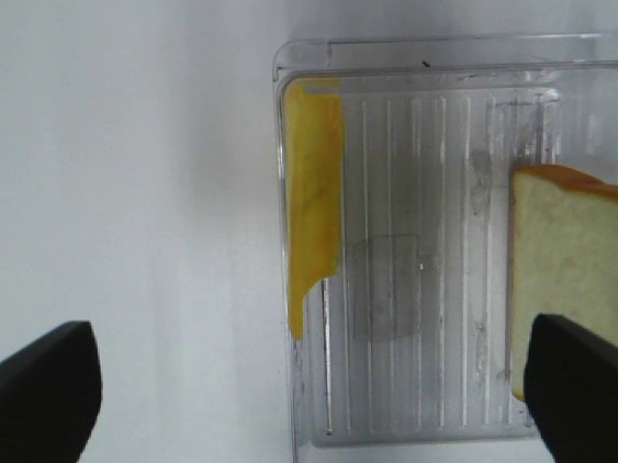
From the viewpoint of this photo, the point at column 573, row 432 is 4.1 inches away.
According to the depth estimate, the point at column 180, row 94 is 9.4 inches from the camera.
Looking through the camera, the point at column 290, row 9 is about 9.2 inches away.
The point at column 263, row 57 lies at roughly 9.3 inches from the camera.
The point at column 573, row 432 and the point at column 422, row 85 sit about 6.7 inches from each other.
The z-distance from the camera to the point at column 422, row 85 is 9.5 inches.
